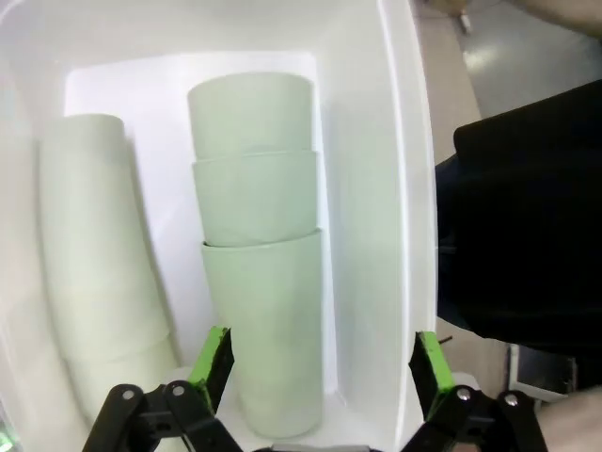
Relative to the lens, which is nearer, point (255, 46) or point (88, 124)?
point (88, 124)

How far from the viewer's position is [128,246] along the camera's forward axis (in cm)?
20.4

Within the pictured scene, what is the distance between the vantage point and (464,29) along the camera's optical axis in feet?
5.817

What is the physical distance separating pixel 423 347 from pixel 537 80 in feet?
9.400

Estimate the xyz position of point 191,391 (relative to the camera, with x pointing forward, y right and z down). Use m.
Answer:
(0.092, -0.033, 0.047)

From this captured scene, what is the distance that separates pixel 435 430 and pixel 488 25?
2.755m

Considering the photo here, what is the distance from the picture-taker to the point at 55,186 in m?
0.173

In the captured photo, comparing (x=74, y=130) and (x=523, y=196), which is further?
(x=523, y=196)

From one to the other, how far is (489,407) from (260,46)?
303 mm

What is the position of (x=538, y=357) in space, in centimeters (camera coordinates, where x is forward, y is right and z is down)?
(153.5, 138.3, 69.8)

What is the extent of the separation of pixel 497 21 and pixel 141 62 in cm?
279.1

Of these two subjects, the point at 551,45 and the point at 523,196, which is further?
the point at 551,45

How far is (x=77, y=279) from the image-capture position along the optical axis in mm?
178

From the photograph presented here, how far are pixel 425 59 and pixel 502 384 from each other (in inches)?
76.11

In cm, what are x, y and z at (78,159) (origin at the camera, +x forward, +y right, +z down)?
(17.8, -14.0, -4.9)

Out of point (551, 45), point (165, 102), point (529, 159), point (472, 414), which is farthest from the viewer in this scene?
point (551, 45)

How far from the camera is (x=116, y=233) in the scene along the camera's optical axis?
19.6cm

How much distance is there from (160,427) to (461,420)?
0.298ft

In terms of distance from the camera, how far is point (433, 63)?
165.4 centimetres

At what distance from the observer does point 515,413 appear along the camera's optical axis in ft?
0.250

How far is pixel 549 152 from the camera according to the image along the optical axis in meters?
0.344

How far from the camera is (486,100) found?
1.757m

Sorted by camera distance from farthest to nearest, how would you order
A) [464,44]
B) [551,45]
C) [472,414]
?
[551,45]
[464,44]
[472,414]
